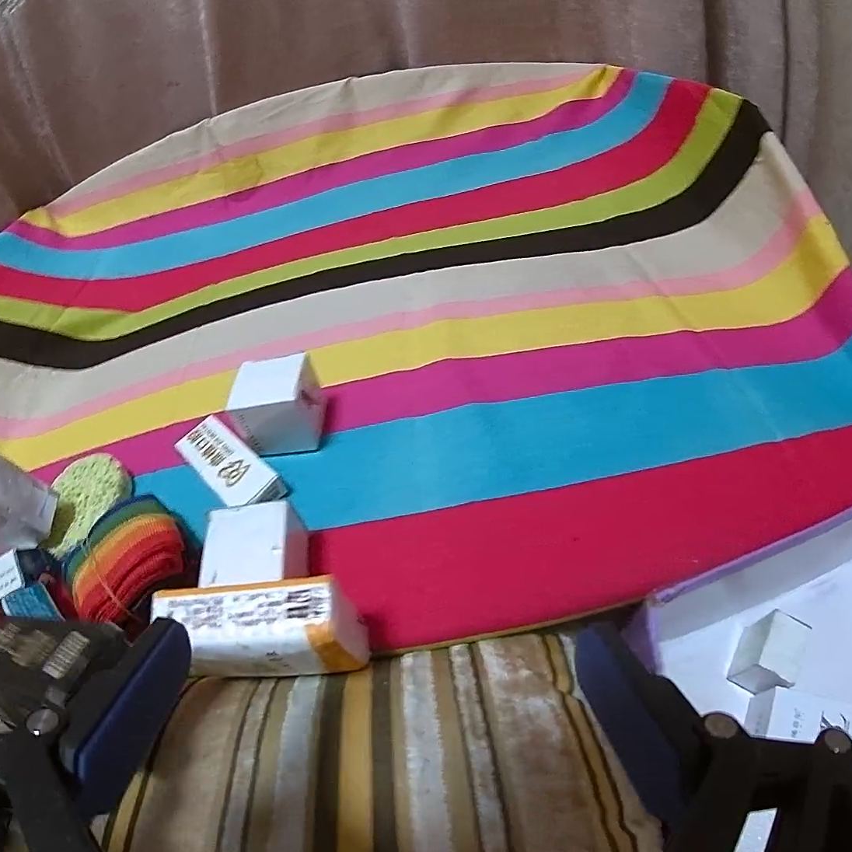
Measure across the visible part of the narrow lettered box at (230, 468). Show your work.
Real size: about 3.1 cm
Edges: (210, 488), (251, 449)
Size in the image = sqrt((251 - 210)^2 + (488 - 449)^2) = 57 px
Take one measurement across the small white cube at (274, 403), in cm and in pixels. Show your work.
Real size: about 5.3 cm
Edges: (267, 360), (284, 453)
Size in the image = sqrt((284 - 267)^2 + (453 - 360)^2) = 95 px
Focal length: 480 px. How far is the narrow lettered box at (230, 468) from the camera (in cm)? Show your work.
Depth = focal length * real size / size in the image = 480 * 3.1 / 57 = 26.1 cm
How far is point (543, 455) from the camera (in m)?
0.238
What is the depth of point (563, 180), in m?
0.411
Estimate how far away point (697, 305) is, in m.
0.290
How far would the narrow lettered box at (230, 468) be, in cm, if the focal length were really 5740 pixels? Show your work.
Depth = focal length * real size / size in the image = 5740 * 3.1 / 57 = 312.2 cm
